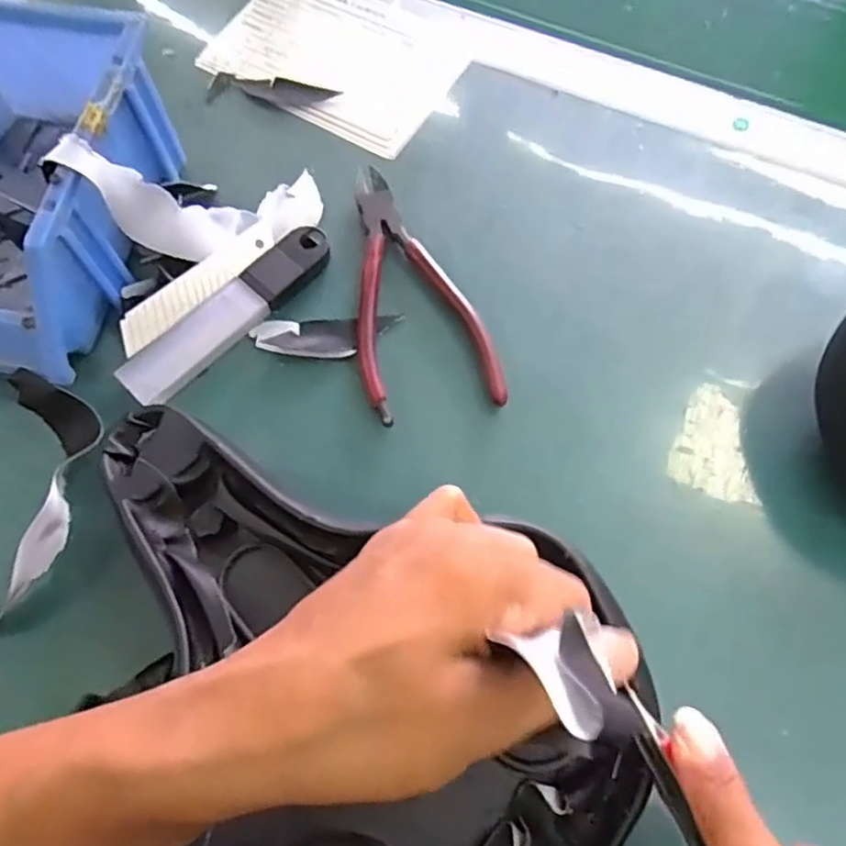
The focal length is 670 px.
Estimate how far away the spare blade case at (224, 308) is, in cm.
34.6
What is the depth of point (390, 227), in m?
0.349
